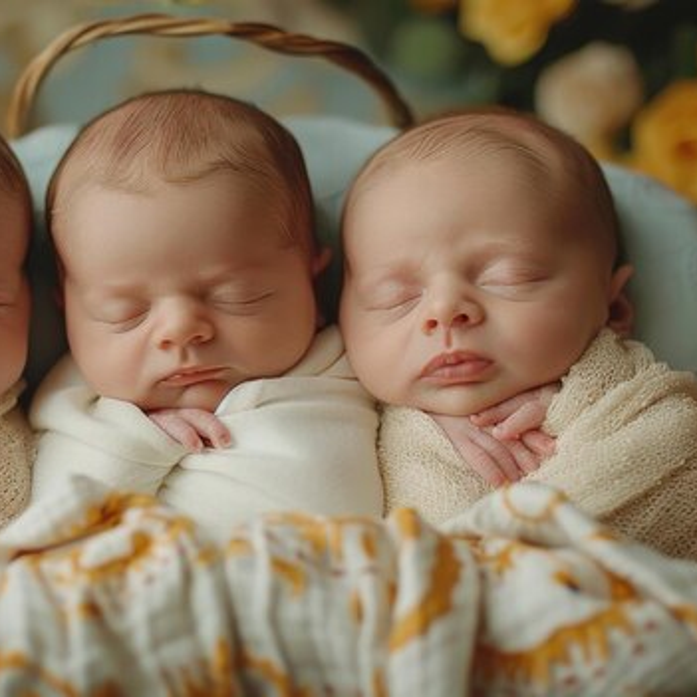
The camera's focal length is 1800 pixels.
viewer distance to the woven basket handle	75.9 cm
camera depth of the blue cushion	76.4 cm
